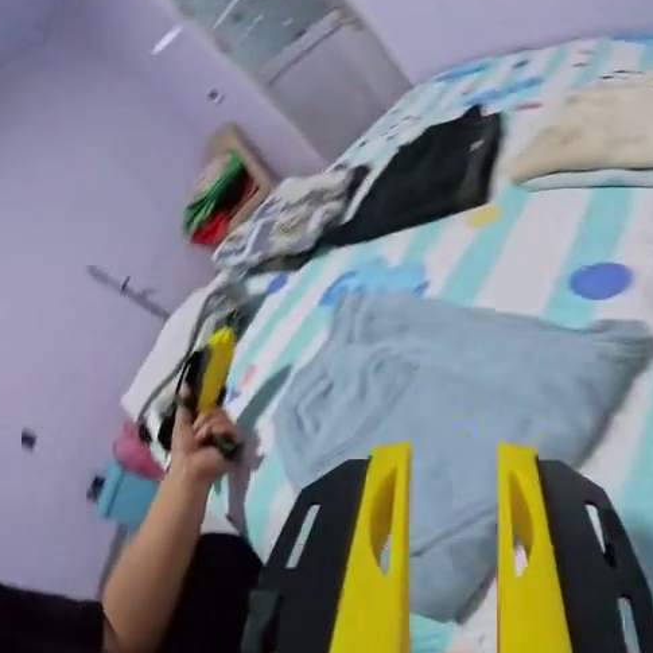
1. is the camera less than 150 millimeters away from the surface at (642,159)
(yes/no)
No.
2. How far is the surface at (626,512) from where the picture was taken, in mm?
175 millimeters from the camera.
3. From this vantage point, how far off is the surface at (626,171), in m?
It's 0.379 meters away.
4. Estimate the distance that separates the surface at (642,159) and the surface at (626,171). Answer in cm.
They're about 2.7 centimeters apart.
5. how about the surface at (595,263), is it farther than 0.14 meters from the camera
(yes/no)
Yes.
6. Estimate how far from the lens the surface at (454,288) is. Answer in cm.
Looks like 46.5 centimeters.
